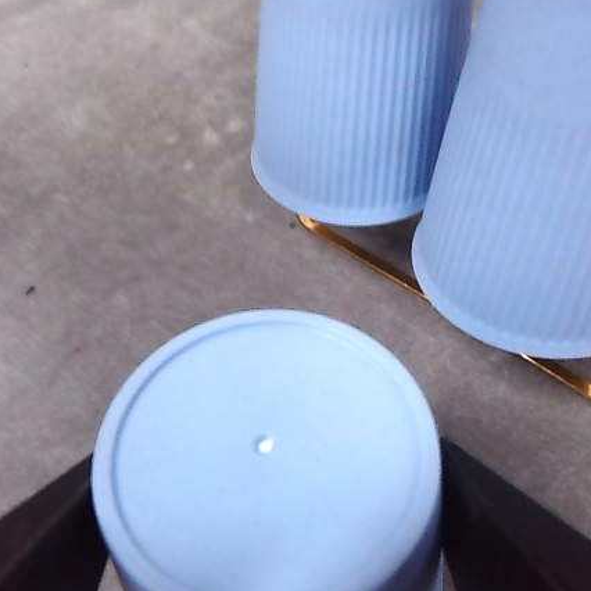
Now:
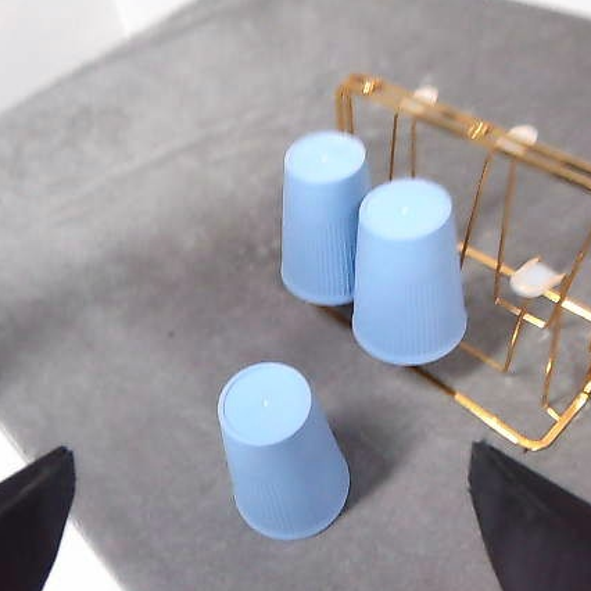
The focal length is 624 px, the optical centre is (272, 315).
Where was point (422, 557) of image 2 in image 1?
out of view
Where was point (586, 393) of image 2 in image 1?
out of view
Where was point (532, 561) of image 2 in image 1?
on the gripper
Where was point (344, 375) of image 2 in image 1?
hidden
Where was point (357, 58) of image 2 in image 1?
out of view
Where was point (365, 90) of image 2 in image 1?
out of view
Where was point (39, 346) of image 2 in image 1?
out of view
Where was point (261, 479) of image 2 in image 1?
out of view
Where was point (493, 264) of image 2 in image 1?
out of view
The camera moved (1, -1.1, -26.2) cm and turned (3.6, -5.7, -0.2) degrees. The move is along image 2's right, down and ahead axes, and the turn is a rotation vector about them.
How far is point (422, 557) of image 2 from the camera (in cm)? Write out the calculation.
In image 1: out of view, so can't triangulate
Depth by eye ≈ 40.1 cm
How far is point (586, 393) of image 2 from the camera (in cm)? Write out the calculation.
In image 1: out of view, so can't triangulate
Depth by eye ≈ 44.7 cm
